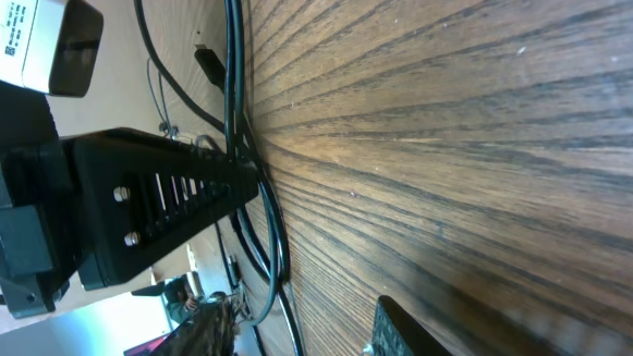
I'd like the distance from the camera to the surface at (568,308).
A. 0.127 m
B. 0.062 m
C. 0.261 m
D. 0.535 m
B. 0.062 m

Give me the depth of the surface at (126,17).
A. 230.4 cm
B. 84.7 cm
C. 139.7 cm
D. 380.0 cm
B. 84.7 cm

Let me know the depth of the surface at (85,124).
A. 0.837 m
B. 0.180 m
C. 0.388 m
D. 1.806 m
A. 0.837 m

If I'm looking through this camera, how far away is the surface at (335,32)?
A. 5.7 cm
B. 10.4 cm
B. 10.4 cm

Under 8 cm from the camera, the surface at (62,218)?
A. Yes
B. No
B. No

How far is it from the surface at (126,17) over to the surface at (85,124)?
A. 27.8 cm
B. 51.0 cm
A. 27.8 cm

